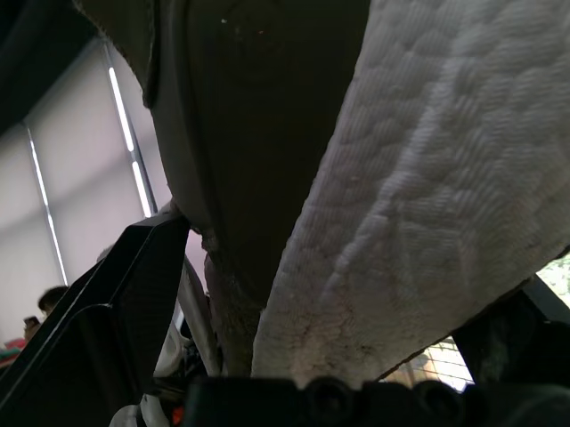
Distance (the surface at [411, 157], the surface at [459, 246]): 18 mm
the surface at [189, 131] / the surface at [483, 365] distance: 75 mm
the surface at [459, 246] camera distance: 62 mm
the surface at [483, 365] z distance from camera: 70 mm
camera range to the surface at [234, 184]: 70 mm
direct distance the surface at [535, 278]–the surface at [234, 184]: 61 mm
